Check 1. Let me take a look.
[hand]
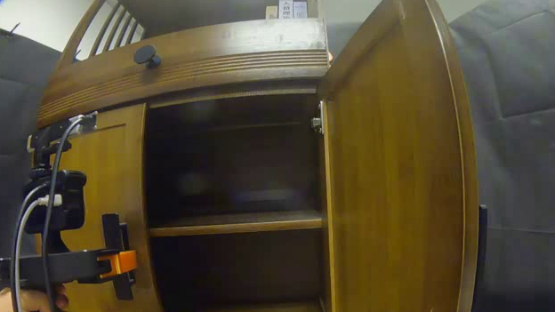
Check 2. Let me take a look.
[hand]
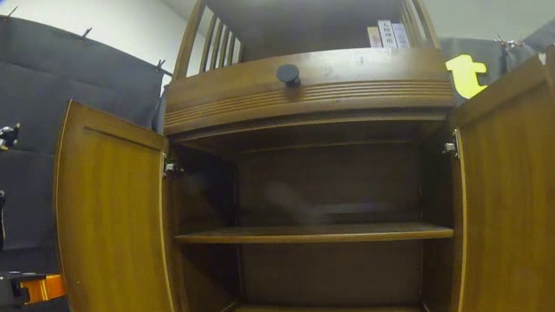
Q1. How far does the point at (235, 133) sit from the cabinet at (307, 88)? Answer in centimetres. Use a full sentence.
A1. The distance of the cabinet at (307, 88) from the point at (235, 133) is about 15.7 cm.

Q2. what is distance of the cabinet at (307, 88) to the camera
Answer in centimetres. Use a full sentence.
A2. The photo places the cabinet at (307, 88) at a depth of 48.4 cm.

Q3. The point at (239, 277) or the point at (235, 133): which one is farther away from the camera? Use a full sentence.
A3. Comparing the point at (239, 277) with the point at (235, 133), the object at greater depth is the point at (239, 277).

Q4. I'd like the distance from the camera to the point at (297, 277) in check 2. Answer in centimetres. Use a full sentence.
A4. The camera's distance to the point at (297, 277) in check 2 comes out to 71.4 cm.

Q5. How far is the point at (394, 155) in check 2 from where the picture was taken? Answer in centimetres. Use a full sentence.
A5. The z-distance from the camera to the point at (394, 155) in check 2 is 66.4 cm.

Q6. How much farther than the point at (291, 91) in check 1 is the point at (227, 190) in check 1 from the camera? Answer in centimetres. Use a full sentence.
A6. The depth of the point at (227, 190) in check 1 exceeds that of the point at (291, 91) in check 1 by 23.7 cm.

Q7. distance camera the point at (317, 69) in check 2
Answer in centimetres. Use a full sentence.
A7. Along the camera's viewing axis, the point at (317, 69) in check 2 is 49.3 cm out.

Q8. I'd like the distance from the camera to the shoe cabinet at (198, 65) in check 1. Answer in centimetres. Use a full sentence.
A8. The shoe cabinet at (198, 65) in check 1 is at a depth of 43.5 cm.

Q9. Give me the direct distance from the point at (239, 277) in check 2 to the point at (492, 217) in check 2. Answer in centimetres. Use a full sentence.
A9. Taking depth into account, the point at (239, 277) in check 2 and the point at (492, 217) in check 2 are 68.2 cm apart.

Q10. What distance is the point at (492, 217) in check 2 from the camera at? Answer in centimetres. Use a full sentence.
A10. The point at (492, 217) in check 2 is at a depth of 28.3 cm.

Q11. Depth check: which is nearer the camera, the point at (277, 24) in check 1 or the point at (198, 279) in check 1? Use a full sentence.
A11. Between the point at (277, 24) in check 1 and the point at (198, 279) in check 1, the lens is nearest to the point at (277, 24) in check 1.

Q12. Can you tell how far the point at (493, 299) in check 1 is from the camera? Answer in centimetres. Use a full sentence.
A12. The distance between the lens and the point at (493, 299) in check 1 is 54.3 cm.

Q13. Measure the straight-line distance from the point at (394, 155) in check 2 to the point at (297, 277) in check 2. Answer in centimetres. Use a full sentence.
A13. A straight line from the point at (394, 155) in check 2 to the point at (297, 277) in check 2 would be 45.6 cm long.

